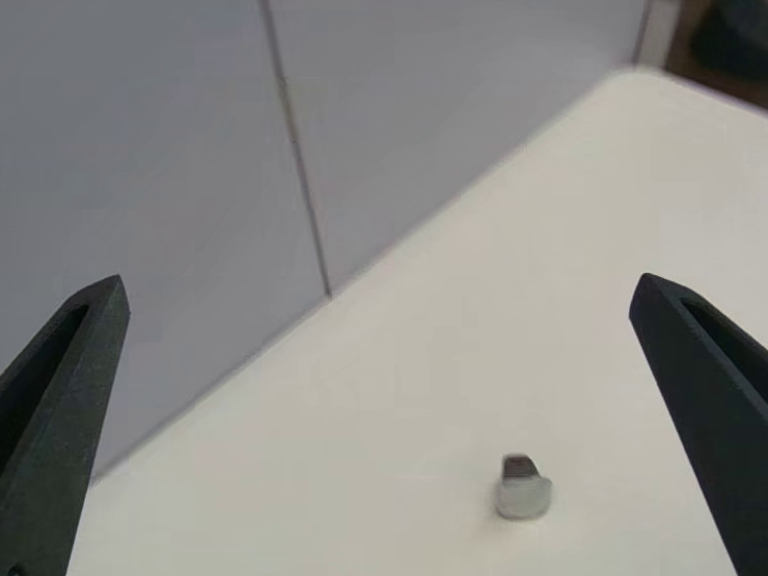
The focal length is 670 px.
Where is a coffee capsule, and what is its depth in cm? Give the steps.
Pixel: (522, 487)
Edges: (521, 520), (525, 454)
Size in the image = √((525 − 521)² + (520 − 454)²) = 66 px
Actual size ≈ 3.8 cm
Depth = focal length × actual size / size in the image = 670 × 3.8 / 66 = 38.6 cm
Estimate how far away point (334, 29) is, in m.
0.383
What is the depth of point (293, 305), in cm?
50.3
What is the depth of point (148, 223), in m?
0.366
